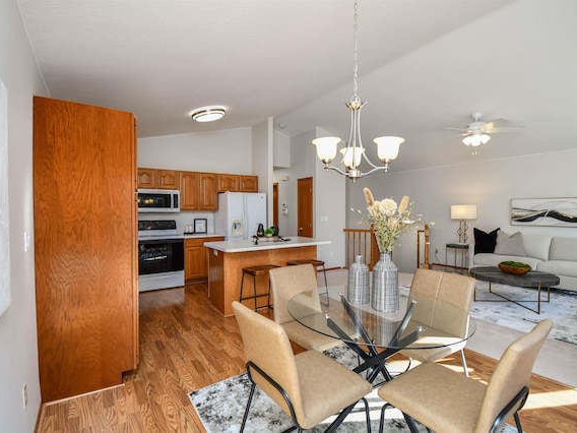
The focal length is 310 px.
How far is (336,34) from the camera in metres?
2.76

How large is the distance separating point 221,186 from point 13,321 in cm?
466

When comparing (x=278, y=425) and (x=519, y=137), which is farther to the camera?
(x=519, y=137)

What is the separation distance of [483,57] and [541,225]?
381 centimetres

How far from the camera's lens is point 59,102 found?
2084mm

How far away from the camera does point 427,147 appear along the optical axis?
6.36 m

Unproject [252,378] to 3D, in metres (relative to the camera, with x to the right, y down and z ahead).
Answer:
(-0.19, 0.87, 1.64)

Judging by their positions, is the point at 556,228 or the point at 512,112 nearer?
the point at 512,112

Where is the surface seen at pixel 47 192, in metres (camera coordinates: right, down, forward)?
(-1.61, -0.16, 2.04)

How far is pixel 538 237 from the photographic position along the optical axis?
5.55 metres

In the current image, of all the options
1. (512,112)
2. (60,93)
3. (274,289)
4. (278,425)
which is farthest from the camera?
(512,112)

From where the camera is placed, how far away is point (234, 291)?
3.92 meters

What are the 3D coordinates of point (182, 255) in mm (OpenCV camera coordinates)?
(-1815, 670, 5222)

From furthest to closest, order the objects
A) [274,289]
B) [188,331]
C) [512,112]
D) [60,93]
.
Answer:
[512,112]
[188,331]
[60,93]
[274,289]

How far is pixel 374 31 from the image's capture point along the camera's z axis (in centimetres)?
290

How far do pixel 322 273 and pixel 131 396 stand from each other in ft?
15.0

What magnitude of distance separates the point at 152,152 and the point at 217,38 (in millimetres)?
3712

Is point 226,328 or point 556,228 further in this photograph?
point 556,228

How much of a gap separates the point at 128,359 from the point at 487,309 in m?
4.24

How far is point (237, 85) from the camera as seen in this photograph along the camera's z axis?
141 inches

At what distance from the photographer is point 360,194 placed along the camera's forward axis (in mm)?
8875

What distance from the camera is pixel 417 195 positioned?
765 centimetres

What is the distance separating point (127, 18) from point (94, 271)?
1694mm
